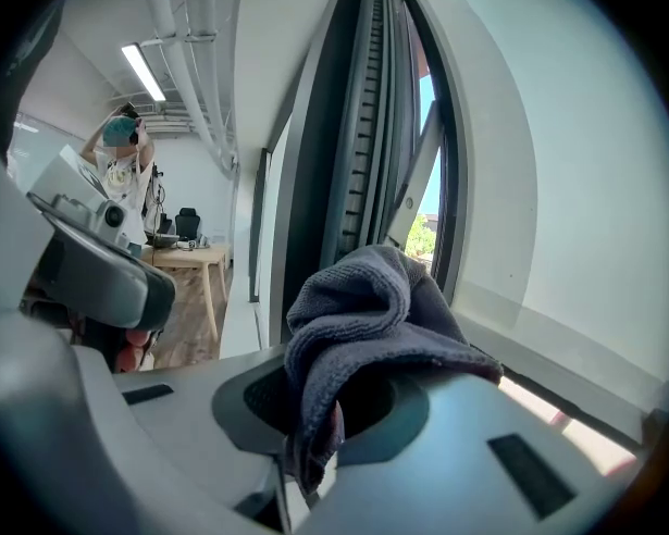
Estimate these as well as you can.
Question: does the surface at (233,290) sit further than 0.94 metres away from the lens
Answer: Yes.

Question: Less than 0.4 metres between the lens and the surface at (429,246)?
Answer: Yes.

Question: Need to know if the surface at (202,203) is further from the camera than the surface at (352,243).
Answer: Yes.

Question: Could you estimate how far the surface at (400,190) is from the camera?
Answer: 0.145 metres.

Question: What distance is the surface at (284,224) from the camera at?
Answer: 0.133 metres.

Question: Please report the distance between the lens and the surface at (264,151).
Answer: 1.337 metres.

